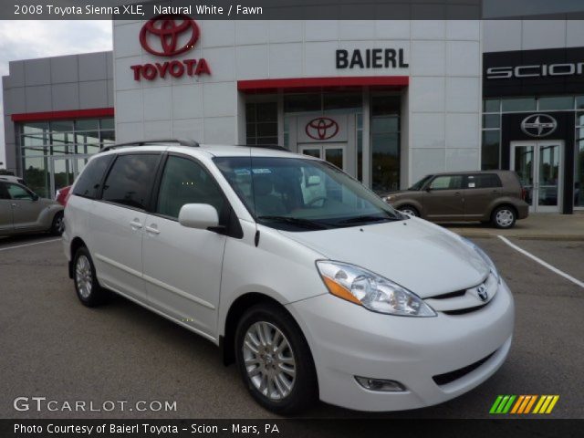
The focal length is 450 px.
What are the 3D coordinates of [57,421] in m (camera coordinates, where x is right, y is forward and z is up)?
(-1.48, 2.81, -1.27)

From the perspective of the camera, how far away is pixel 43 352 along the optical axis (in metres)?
3.83

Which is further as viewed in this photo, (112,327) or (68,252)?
(68,252)

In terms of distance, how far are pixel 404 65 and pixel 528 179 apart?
6718 mm

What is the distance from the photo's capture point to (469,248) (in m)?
3.37

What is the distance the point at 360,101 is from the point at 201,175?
15.3 metres

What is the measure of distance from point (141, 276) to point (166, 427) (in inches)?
59.7

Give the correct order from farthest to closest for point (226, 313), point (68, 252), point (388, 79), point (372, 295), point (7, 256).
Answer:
point (388, 79), point (7, 256), point (68, 252), point (226, 313), point (372, 295)

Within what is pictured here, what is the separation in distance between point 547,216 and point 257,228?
639 inches

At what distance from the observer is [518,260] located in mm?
8062

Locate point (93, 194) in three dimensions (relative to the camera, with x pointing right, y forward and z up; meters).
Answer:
(-2.17, 4.88, 0.26)

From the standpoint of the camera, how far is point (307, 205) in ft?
11.5

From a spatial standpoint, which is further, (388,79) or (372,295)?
(388,79)

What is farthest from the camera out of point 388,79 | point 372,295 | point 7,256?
point 388,79

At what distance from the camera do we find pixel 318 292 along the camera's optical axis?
2508mm

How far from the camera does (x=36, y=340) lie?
4121mm

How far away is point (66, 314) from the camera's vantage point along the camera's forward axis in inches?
192

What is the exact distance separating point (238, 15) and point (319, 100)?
14.5 ft

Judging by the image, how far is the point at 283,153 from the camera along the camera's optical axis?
13.5 ft

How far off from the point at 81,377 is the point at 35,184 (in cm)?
2510

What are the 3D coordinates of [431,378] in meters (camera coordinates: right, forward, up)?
(0.74, 2.37, -0.85)

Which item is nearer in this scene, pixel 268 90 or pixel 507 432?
pixel 507 432

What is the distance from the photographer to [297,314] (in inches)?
101
